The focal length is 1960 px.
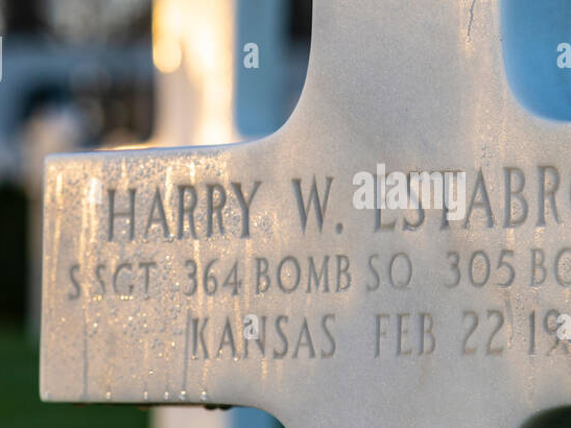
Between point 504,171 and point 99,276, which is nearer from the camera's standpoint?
point 504,171

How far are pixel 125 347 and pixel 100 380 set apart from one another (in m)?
0.07

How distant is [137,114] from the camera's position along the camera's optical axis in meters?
14.2

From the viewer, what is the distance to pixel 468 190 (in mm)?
2269

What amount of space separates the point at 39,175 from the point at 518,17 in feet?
29.9

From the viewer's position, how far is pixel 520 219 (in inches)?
86.9

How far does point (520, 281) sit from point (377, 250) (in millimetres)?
229

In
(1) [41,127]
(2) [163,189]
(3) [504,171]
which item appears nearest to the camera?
(3) [504,171]

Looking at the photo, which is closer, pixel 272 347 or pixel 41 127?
pixel 272 347

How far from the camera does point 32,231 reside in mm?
18765

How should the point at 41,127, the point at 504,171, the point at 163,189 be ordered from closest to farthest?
the point at 504,171 < the point at 163,189 < the point at 41,127

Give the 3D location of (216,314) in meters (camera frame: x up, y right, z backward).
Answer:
(-0.13, -0.09, -2.56)

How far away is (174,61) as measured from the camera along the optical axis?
5.02m

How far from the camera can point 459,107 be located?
2.30 meters

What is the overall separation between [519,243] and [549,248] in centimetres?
4

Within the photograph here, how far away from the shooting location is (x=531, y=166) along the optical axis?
221 centimetres

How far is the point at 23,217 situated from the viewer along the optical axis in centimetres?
2063

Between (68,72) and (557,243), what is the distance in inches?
670

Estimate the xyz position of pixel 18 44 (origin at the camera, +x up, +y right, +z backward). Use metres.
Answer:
(1.84, -2.90, -21.63)

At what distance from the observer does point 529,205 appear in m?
2.20

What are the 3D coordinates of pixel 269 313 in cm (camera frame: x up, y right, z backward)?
(-13, -2, -250)

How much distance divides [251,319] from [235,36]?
7.41 feet

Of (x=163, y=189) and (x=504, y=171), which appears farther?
(x=163, y=189)
